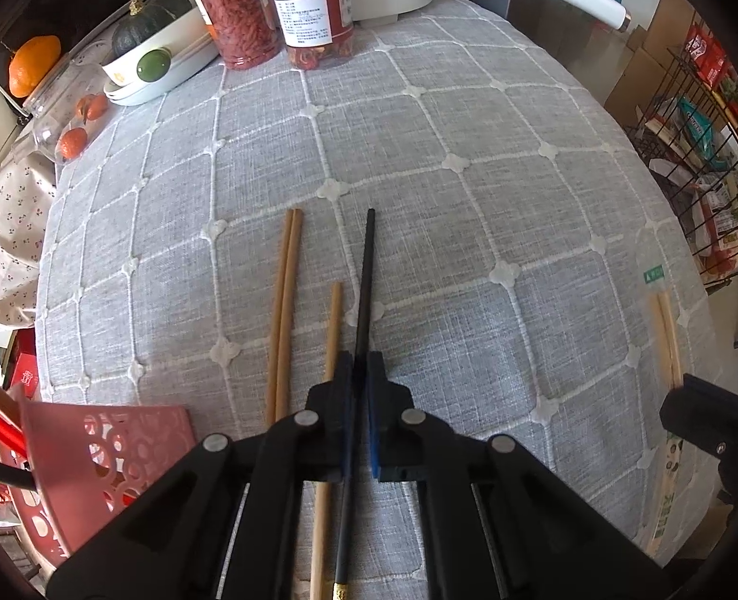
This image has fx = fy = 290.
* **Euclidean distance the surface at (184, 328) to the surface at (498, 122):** 23.2 centimetres.
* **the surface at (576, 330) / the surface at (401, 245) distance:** 10.3 centimetres.
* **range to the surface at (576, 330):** 12.3 centimetres.
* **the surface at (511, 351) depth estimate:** 12.3 centimetres.
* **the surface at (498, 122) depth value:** 15.5 centimetres.
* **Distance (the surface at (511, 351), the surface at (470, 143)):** 12.1 centimetres.
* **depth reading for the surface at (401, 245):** 13.9 centimetres.
